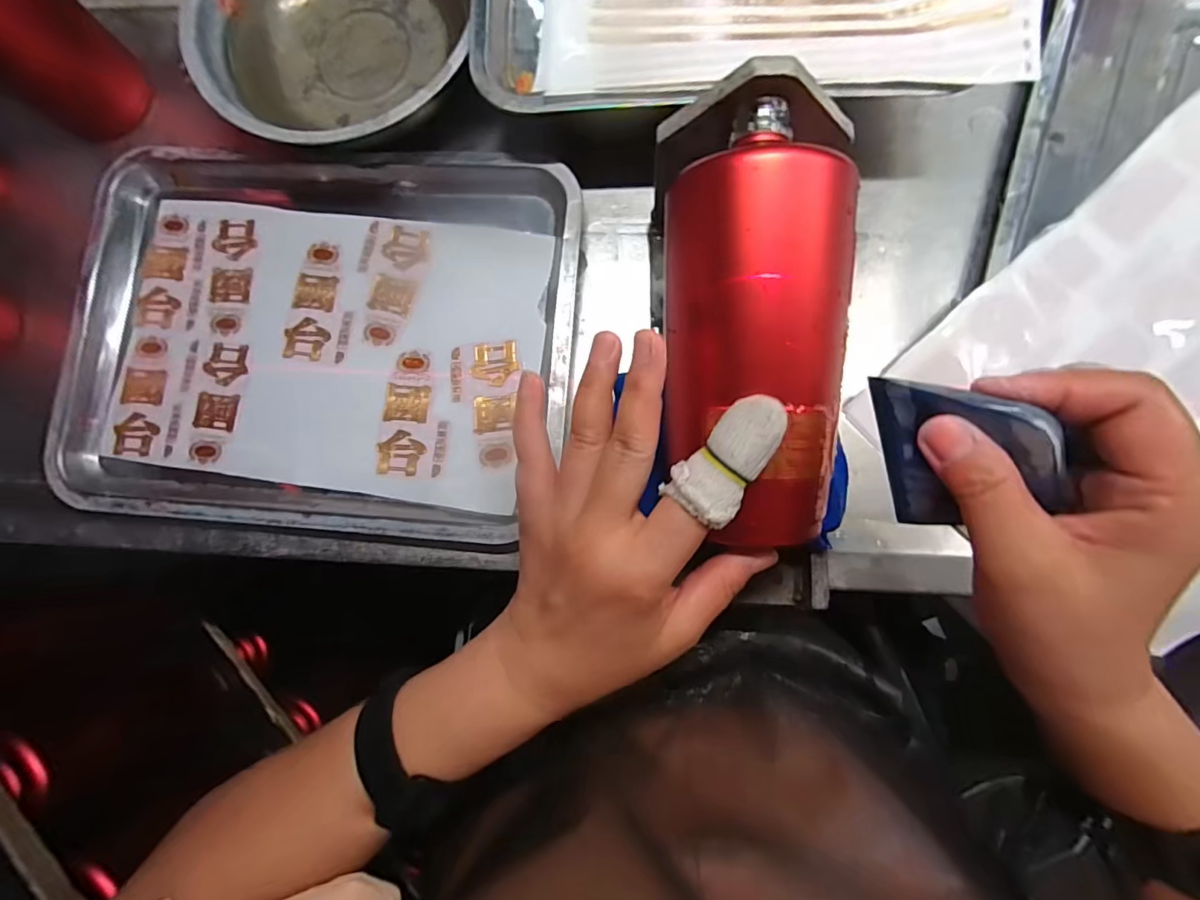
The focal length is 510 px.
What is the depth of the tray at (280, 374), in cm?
35.0
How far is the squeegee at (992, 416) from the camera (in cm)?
20.5
